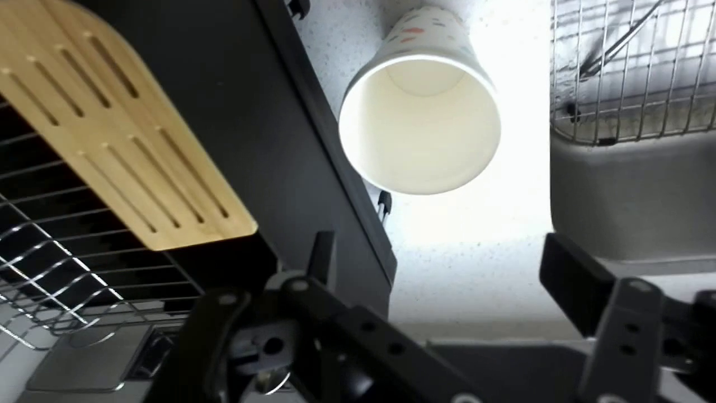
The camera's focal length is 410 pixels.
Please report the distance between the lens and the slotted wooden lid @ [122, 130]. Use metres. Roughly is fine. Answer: 0.15 m
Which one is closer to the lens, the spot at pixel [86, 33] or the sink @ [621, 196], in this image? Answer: the spot at pixel [86, 33]
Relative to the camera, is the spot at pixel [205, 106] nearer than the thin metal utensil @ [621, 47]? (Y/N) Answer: Y
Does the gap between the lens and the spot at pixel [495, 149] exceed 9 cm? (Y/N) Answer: Y
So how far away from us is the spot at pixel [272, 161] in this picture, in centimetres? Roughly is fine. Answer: 21 cm
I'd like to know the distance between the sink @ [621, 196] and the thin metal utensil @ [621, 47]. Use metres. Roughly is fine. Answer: 0.17 m
